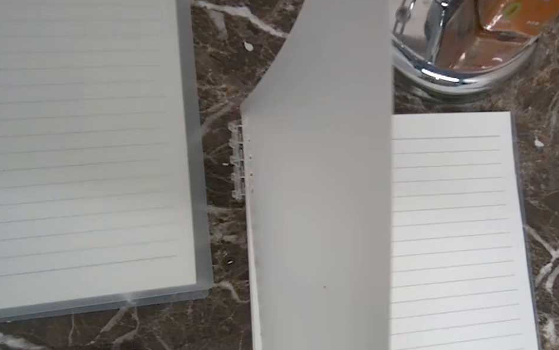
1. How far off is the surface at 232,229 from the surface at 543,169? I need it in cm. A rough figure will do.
21 centimetres.
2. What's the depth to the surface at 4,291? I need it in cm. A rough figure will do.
23 centimetres.
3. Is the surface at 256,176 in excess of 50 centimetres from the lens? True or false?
False.
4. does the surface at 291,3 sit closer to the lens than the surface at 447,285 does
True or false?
False.
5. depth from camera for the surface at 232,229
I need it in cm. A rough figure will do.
25 centimetres.
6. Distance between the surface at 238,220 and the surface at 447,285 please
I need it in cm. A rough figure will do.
14 centimetres.
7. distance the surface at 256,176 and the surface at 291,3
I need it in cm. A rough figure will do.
11 centimetres.
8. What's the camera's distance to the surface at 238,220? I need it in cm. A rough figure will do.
25 centimetres.
